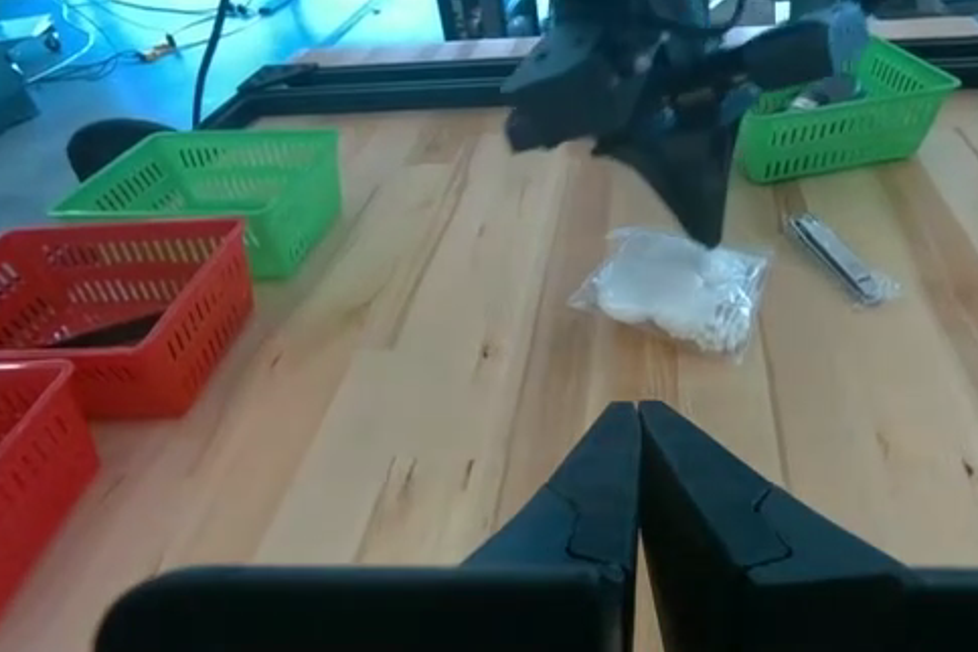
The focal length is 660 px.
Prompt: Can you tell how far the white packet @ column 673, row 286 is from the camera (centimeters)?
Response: 34.2 centimeters.

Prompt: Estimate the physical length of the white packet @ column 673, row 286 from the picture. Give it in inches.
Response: 3.6 inches.

